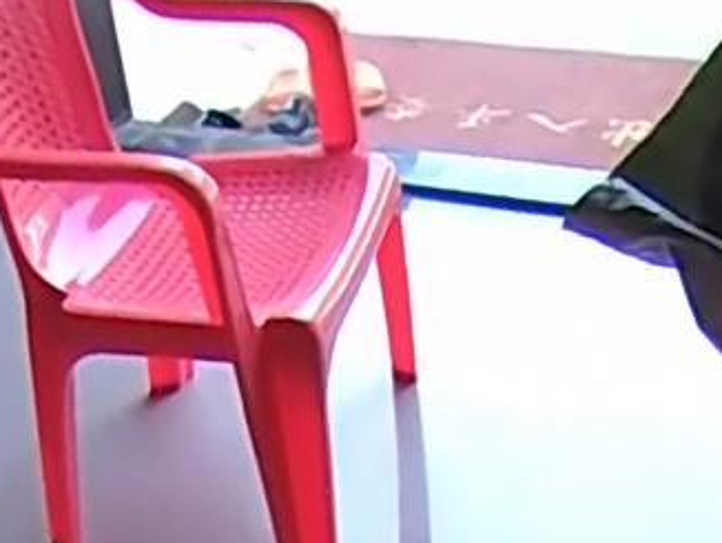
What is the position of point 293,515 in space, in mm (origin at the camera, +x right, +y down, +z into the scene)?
(-66, 240, 1256)

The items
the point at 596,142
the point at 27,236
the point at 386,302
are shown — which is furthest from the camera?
the point at 596,142

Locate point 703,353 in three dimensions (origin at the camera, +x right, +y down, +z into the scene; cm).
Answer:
(47.8, 11.4, 176.1)

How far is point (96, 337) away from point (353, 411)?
2.305 ft

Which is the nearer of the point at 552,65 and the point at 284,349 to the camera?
the point at 284,349

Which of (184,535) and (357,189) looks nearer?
(357,189)

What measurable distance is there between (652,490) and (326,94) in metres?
0.746

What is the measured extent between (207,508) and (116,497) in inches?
6.39

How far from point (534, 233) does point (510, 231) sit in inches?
2.10

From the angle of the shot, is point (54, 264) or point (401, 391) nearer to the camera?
point (54, 264)

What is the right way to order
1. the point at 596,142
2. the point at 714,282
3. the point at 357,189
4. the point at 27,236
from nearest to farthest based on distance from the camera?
the point at 714,282 → the point at 27,236 → the point at 357,189 → the point at 596,142

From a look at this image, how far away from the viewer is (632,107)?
2.634 m

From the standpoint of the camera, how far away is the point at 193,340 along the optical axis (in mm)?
1175

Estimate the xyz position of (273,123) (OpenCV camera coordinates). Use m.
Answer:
(-0.199, -0.338, 2.883)

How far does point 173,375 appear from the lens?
66.64 inches

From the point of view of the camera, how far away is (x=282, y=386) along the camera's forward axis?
119.2 cm

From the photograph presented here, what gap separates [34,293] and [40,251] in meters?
0.046

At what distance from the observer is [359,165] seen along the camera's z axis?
1.492 meters

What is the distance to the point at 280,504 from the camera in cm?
125.3

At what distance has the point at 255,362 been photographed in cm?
117.5

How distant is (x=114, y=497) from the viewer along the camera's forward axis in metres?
1.830

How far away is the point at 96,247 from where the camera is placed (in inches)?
55.01

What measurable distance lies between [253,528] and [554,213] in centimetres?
71.7
